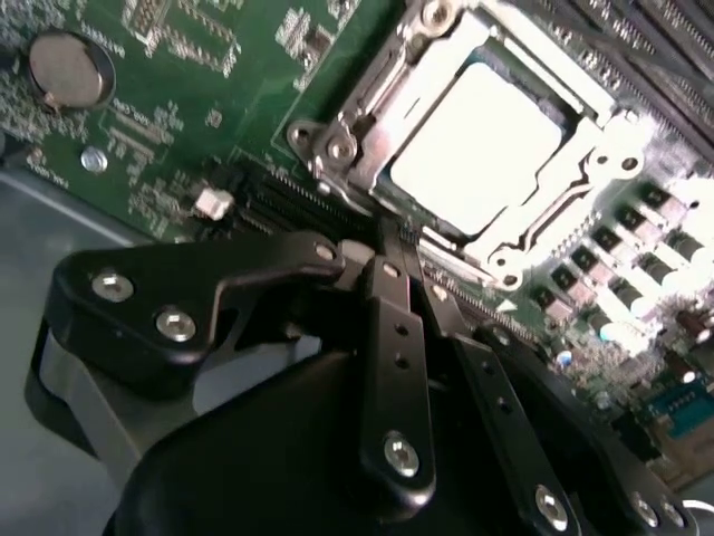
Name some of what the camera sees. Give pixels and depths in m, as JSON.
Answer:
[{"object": "cpu cover", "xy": [374, 95], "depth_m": 0.130}]

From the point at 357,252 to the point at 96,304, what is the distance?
74mm

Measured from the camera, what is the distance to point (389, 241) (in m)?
0.137

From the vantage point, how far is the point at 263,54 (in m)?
0.130

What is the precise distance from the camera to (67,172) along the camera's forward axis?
148 mm

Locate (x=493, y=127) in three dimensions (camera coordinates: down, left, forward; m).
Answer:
(-0.042, -0.042, 0.133)

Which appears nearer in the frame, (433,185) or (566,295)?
(433,185)

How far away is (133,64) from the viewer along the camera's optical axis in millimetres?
131

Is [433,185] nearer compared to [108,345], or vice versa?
[108,345]

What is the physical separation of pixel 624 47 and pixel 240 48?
0.113 metres

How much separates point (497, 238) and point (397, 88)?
6.1cm

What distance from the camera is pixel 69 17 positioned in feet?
0.411

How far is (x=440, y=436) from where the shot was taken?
78 millimetres

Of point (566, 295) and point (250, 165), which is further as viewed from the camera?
point (566, 295)

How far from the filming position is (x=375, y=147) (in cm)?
13.7

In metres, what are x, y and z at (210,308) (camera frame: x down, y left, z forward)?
(0.008, 0.025, 0.077)

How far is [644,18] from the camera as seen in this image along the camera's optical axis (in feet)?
0.407

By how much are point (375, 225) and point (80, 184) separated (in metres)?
0.102
